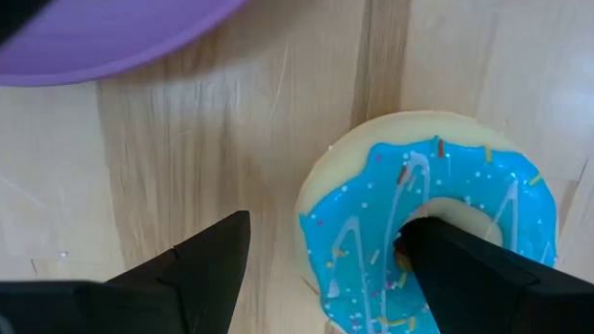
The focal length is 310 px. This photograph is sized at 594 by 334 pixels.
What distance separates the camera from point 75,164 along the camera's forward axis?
117mm

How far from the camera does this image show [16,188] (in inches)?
4.74

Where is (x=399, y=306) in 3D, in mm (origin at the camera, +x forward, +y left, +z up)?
(94, -32, -43)

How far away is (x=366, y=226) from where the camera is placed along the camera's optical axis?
86 millimetres

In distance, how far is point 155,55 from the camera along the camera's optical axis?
0.268 ft

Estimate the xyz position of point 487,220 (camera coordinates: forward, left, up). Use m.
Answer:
(0.084, -0.053, -0.015)

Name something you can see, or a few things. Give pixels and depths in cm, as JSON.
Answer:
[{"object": "blue donut", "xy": [374, 212], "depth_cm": 8.4}]

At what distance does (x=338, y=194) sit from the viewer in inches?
3.31

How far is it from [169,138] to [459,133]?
0.095 meters

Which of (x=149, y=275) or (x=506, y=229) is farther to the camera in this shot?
(x=506, y=229)

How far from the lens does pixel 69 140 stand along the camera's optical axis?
0.376 ft

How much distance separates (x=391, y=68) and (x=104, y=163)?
0.109m

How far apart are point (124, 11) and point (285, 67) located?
0.050 meters

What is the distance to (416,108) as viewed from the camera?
10.7 centimetres

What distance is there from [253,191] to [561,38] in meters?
0.116

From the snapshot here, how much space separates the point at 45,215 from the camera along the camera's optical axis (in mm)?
123

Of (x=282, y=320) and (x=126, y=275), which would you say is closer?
(x=126, y=275)
